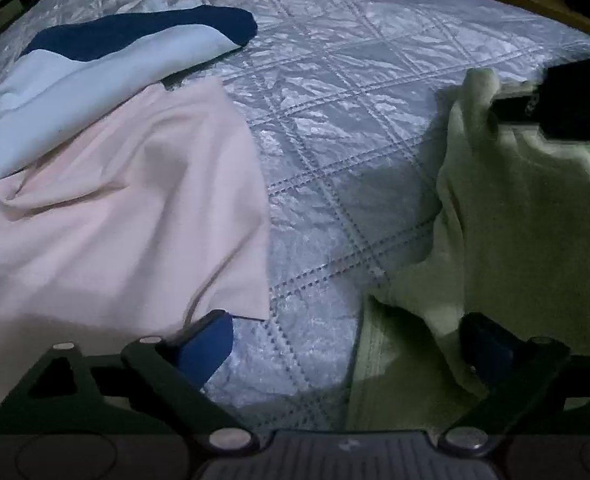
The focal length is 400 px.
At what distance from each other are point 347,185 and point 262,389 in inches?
4.18

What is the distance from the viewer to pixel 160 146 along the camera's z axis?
0.579ft

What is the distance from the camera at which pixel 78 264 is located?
166 mm

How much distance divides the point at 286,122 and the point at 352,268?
0.10 metres

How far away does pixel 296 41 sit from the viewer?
26.6 cm

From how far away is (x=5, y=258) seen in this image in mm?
154

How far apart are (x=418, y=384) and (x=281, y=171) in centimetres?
12.2

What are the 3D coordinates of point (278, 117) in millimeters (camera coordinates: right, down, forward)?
(-11, -71, 226)

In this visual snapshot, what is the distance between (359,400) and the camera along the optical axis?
0.14 metres

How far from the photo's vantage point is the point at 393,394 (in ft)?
0.47

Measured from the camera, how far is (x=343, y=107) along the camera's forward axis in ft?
0.75

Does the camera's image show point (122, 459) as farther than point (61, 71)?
No

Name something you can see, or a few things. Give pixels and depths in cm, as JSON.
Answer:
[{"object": "pink garment", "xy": [107, 211], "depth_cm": 17.8}, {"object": "pale green shirt", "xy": [539, 238], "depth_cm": 15.8}]

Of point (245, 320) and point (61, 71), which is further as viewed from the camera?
point (61, 71)

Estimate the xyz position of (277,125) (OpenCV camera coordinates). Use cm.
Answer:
(-1.1, -6.5, 22.3)

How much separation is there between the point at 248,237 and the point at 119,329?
6.8 cm

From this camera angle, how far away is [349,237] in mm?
182

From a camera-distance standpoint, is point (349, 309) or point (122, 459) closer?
point (122, 459)
